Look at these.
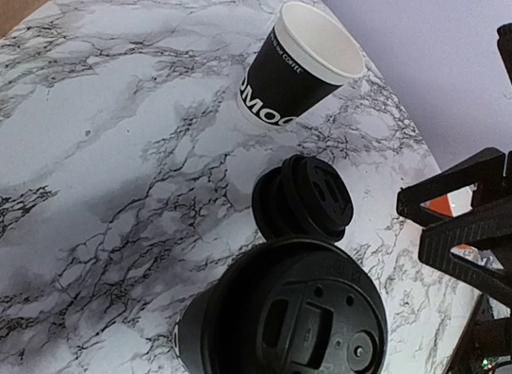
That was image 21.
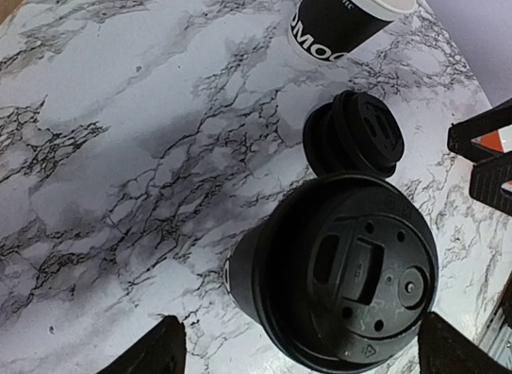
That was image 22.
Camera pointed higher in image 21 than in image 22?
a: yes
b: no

a: yes

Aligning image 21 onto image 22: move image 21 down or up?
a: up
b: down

a: up

